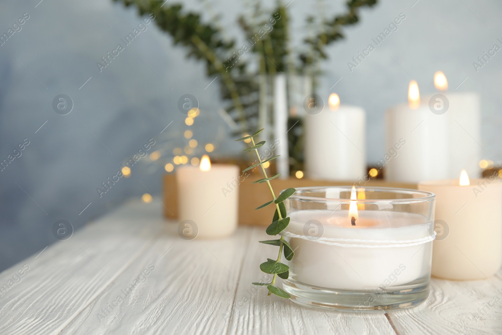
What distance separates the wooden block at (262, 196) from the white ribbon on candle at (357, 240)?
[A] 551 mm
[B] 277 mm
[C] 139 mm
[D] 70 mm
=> [B]
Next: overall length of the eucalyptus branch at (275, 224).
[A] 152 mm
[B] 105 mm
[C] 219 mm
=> [B]
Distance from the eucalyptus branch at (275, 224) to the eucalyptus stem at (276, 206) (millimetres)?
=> 11 mm.
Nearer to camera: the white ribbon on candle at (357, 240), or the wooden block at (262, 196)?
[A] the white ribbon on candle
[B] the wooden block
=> [A]
